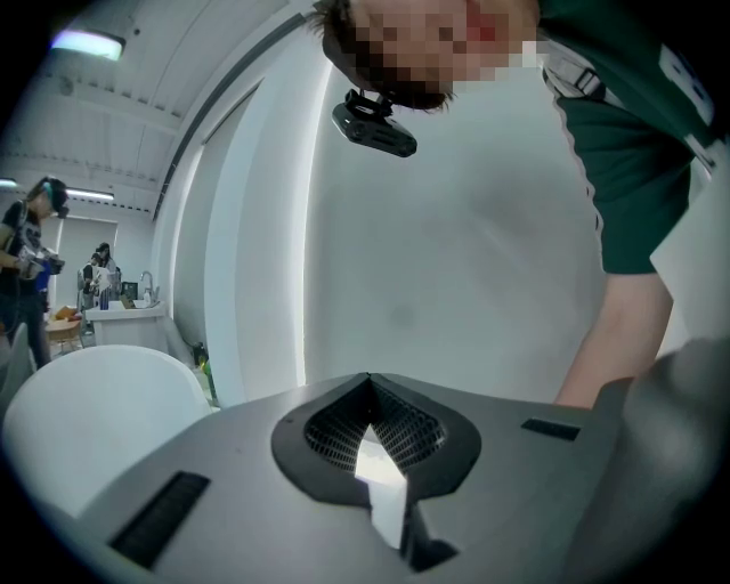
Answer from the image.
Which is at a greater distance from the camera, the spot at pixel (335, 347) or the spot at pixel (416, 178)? the spot at pixel (335, 347)
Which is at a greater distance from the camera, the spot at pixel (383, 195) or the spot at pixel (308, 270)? the spot at pixel (308, 270)
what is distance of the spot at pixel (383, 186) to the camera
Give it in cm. 34.0 cm
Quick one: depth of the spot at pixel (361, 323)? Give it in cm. 36.9 cm
